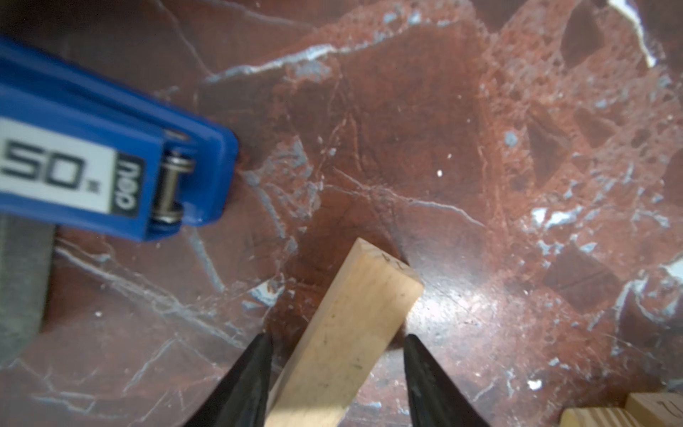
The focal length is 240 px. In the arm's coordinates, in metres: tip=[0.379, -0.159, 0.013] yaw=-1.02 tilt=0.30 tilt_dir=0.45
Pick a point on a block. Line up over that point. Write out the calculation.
Block: pixel (369, 289)
Going straight down, the gripper lands at: (338, 351)
Gap right in the picture ≈ 0.009 m
Gap up in the picture ≈ 0.031 m
Picture right, in the arm's axes = (cos(yaw), sin(yaw)) = (cos(-1.02), sin(-1.02)) = (0.523, -0.852)
Picture up, in the arm's axes = (-sin(yaw), cos(yaw)) = (0.852, 0.523)
Move = gap right · picture right + gap up · picture up = 0.009 · (0.523, -0.852) + 0.031 · (0.852, 0.523) = (0.031, 0.009) m
New position = tip + move = (0.379, -0.159) + (0.031, 0.009) = (0.410, -0.150) m
Length of the move = √(0.031² + 0.009²) = 0.032 m
Lined up to begin with (within 0.02 m)? 0.032 ≥ 0.02, so no
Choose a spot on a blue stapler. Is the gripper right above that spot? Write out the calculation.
Blue stapler: pixel (111, 121)
Going straight down, the gripper lands at: (338, 351)
Gap right in the picture ≈ -0.048 m
Gap up in the picture ≈ 0.075 m
Picture right, in the arm's axes = (cos(yaw), sin(yaw)) = (cos(-1.02), sin(-1.02)) = (0.523, -0.852)
Picture up, in the arm's axes = (-sin(yaw), cos(yaw)) = (0.852, 0.523)
Move = gap right · picture right + gap up · picture up = -0.048 · (0.523, -0.852) + 0.075 · (0.852, 0.523) = (0.039, 0.080) m
New position = tip + move = (0.379, -0.159) + (0.039, 0.080) = (0.418, -0.079) m
Length of the move = √(0.039² + 0.080²) = 0.089 m
Lined up (within 0.02 m)? 0.089 ≥ 0.02, so no
